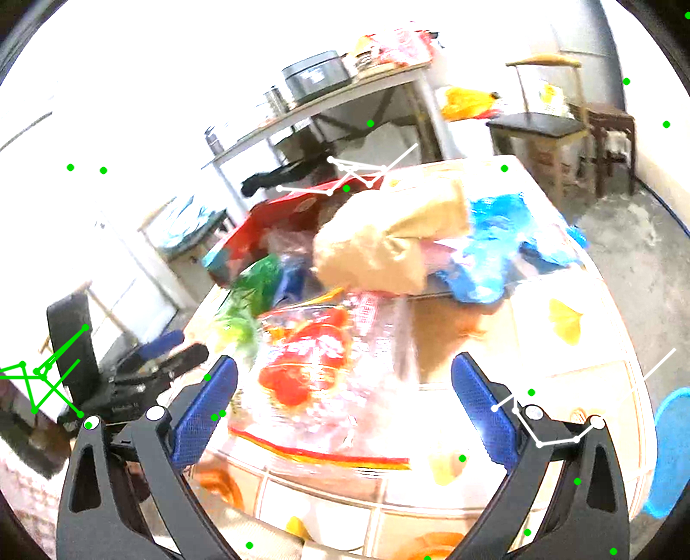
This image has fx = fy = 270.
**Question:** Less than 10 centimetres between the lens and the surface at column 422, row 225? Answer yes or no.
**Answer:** No

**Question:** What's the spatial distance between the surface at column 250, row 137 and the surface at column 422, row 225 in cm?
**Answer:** Around 124.3 centimetres

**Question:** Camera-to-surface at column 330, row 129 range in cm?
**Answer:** Around 193.5 centimetres

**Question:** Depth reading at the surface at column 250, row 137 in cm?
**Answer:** Around 108.1 centimetres

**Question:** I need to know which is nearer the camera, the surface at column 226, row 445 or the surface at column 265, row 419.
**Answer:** The surface at column 265, row 419

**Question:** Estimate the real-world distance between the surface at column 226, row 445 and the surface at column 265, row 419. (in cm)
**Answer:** Around 13.3 centimetres

